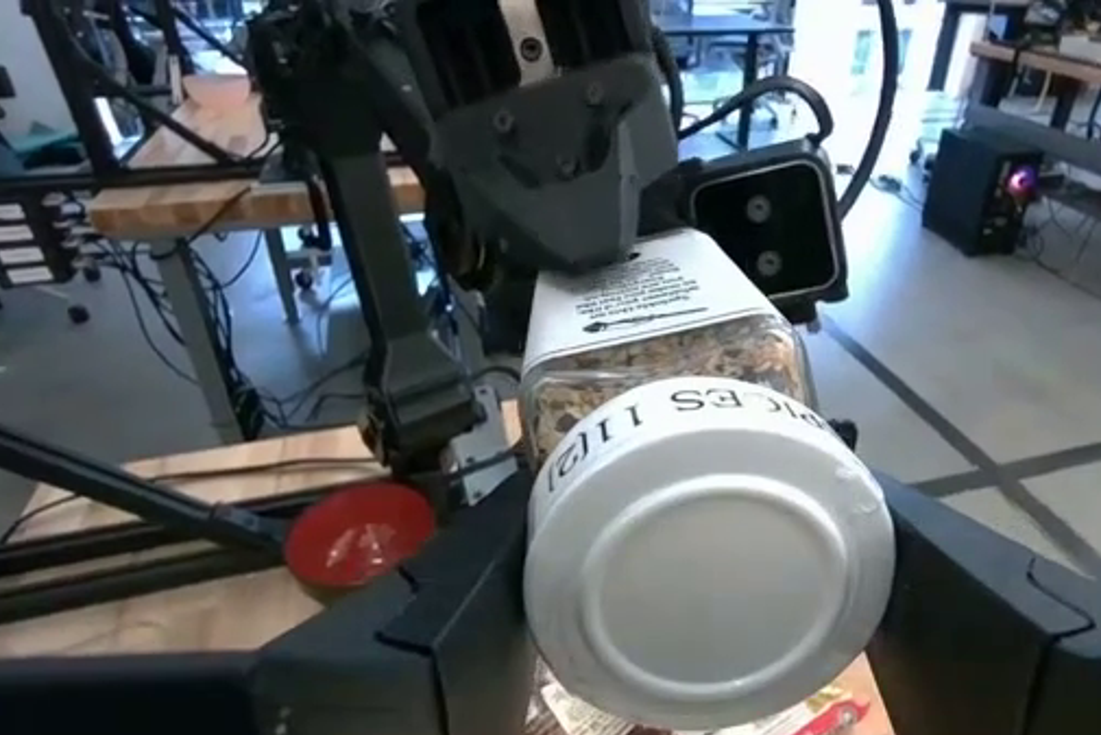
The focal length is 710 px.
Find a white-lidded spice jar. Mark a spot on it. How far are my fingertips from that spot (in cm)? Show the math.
Where the fingertips would meet: pixel (710, 511), depth: about 10.9 cm
White-lidded spice jar: pixel (709, 576), depth: about 8.0 cm
Forward = object depth - fingertip depth = 8.0 - 10.9 = -2.9 cm
Right of the fingertips: about -0.3 cm
Down from the fingertips: about 0.3 cm
Distance = sqrt(forward^2 + right^2 + down^2) = sqrt((-2.9)^2 + (-0.3)^2 + 0.3^2) = 2.9 cm
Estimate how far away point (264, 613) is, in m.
0.565
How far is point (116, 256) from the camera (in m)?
1.583
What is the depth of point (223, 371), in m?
1.544
